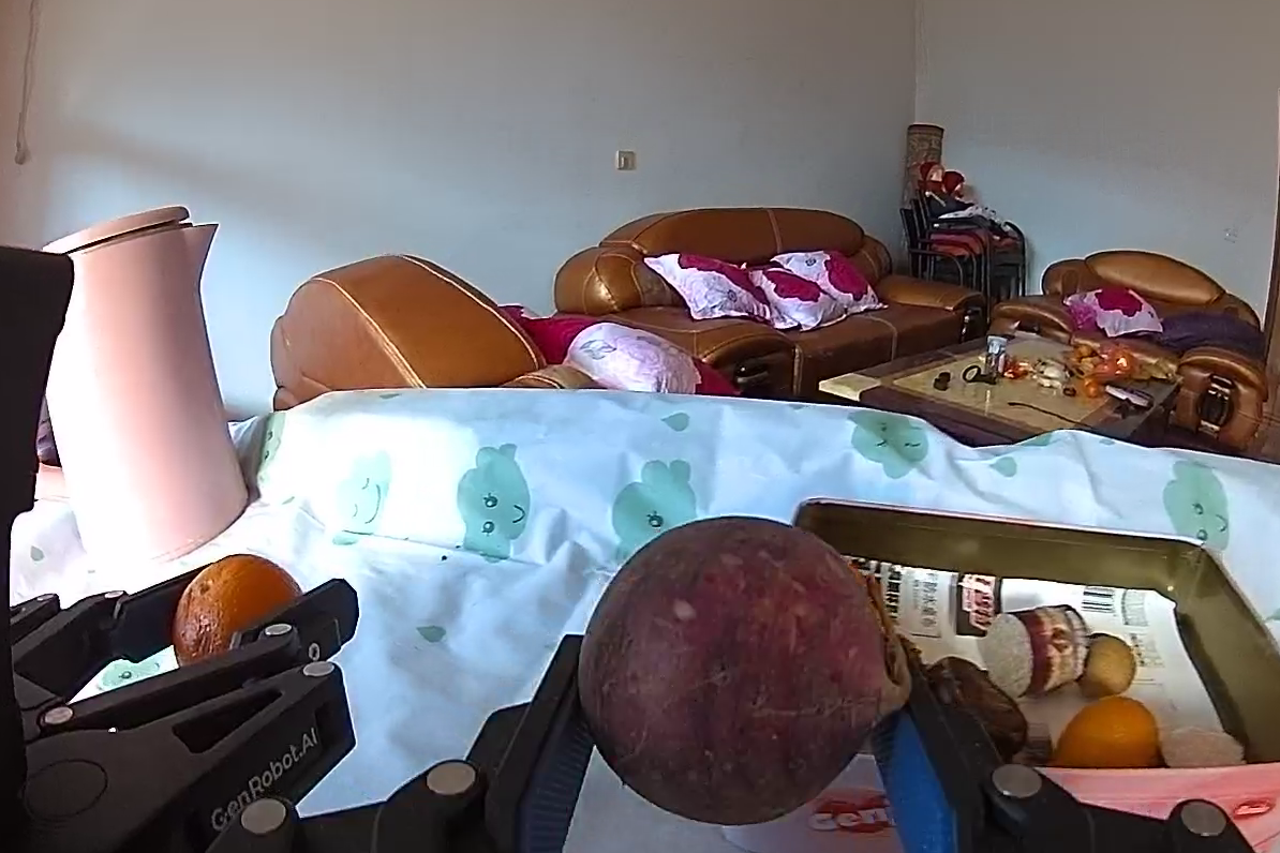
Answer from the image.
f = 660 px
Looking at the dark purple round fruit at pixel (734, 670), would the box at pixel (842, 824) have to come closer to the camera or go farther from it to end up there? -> closer
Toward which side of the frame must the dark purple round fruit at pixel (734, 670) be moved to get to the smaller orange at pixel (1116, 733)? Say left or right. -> right
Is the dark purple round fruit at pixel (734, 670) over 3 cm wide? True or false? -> True
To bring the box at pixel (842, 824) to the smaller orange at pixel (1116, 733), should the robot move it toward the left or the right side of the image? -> right
